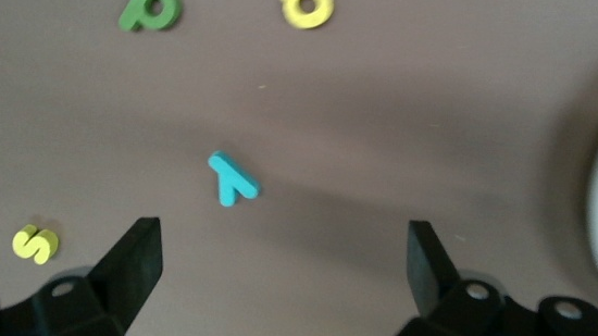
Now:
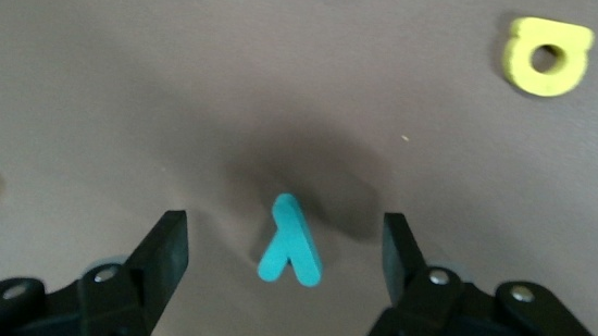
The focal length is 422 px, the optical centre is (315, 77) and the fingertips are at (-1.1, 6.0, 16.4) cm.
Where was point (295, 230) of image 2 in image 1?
[227, 169]
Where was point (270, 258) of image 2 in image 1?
[223, 192]
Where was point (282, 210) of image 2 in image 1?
[215, 162]
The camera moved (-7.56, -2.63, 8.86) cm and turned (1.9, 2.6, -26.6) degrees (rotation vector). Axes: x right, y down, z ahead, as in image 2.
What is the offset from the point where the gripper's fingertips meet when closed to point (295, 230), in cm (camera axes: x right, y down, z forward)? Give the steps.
Same point in image 1: (227, 169)
Lens distortion: small
Corrected for the turn = (227, 169) rotated by (-1.9, -2.6, 26.6) degrees = (171, 130)
Parallax in x = 171 − 295 = -124 px
Pixels from centre = 171 − 315 = -144 px
Depth = (focal length × move right − pixels from centre × move ahead) ÷ parallax = (422 × (-7.56) − (-144) × 8.86) ÷ (-124) = (-3190.32 − (-1275.84)) ÷ (-124) = -1914.48 ÷ (-124) = 15.4 cm
Right of the camera = (x − centre x) × depth ÷ focal length = (295 − 315) × 15.4 ÷ 422 = -0.7 cm
Down from the camera = (y − centre y) × depth ÷ focal length = (230 − 77) × 15.4 ÷ 422 = 5.6 cm
From the fingertips = (right, down, depth) − fingertips = (-0.7, 5.6, 15.4) − (-1.1, 6.0, 16.4) = (0.4, -0.4, -1.0) cm
Between the fingers? yes
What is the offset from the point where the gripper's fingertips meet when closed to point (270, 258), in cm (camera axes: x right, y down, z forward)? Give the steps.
Same point in image 1: (223, 192)
Lens distortion: small
Corrected for the turn = (223, 192) rotated by (-1.9, -2.6, 26.6) degrees = (156, 149)
Parallax in x = 156 − 270 = -114 px
Pixels from centre = 156 − 315 = -159 px
Depth = (focal length × move right − pixels from centre × move ahead) ÷ parallax = (422 × (-7.56) − (-159) × 8.86) ÷ (-114) = (-3190.32 − (-1408.74)) ÷ (-114) = -1781.58 ÷ (-114) = 15.6 cm
Right of the camera = (x − centre x) × depth ÷ focal length = (270 − 315) × 15.6 ÷ 422 = -1.7 cm
Down from the camera = (y − centre y) × depth ÷ focal length = (258 − 77) × 15.6 ÷ 422 = 6.7 cm
From the fingertips = (right, down, depth) − fingertips = (-1.7, 6.7, 15.6) − (-1.1, 6.0, 16.4) = (-0.6, 0.7, -0.8) cm
Between the fingers? yes
